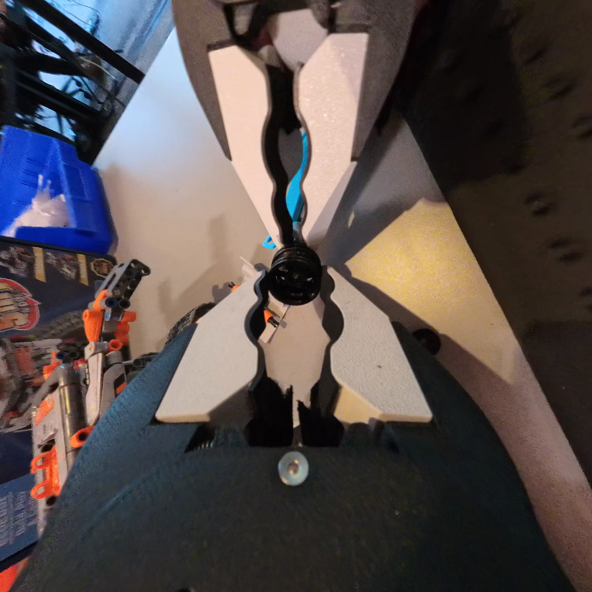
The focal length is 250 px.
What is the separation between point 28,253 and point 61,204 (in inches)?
6.41

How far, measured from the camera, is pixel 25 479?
235 mm

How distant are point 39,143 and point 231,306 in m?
0.55

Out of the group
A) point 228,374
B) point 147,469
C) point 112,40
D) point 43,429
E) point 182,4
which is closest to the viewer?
point 147,469

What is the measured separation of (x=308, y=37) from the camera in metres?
0.10

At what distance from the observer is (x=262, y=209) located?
0.14 metres

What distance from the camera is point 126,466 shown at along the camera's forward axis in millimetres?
53

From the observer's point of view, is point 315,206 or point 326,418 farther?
point 326,418

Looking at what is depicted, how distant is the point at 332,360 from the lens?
0.253 ft

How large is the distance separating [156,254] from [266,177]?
0.25m

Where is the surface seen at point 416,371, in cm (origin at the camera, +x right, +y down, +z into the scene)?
(3.6, 2.2, 7.4)

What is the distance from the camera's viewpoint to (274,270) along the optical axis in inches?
5.33

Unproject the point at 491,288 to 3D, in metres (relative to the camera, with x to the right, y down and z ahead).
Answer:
(0.097, -0.004, 0.124)

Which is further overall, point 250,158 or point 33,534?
point 33,534

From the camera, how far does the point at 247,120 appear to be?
112 millimetres

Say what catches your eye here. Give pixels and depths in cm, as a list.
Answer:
- blue bin (48, 186): 41.6 cm

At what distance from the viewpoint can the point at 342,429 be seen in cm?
16.7

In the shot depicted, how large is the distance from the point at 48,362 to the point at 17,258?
0.416 feet
